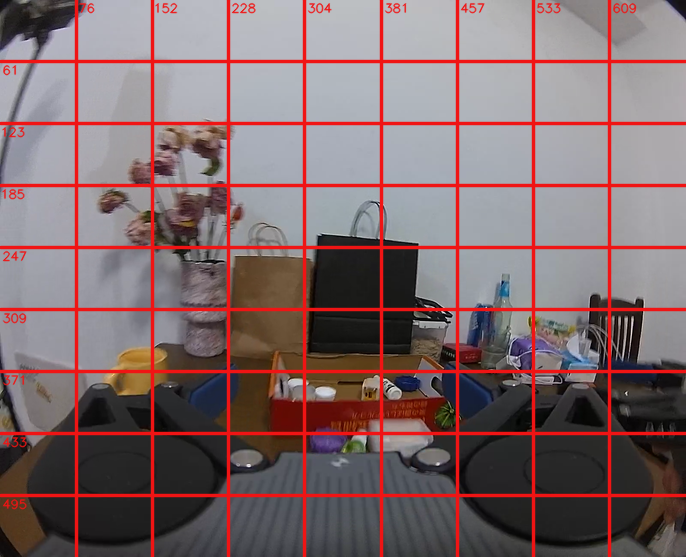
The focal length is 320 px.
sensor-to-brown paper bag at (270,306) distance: 796 mm
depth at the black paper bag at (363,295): 782 mm
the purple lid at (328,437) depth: 416 mm
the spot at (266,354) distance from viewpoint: 782 mm
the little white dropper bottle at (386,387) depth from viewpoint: 612 mm
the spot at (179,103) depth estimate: 761 mm
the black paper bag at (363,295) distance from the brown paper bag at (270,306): 236 mm
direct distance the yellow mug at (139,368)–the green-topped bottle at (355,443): 372 mm
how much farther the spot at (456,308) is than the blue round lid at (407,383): 291 mm
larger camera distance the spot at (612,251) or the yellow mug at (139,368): the spot at (612,251)
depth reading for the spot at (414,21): 818 mm
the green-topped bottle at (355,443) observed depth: 394 mm
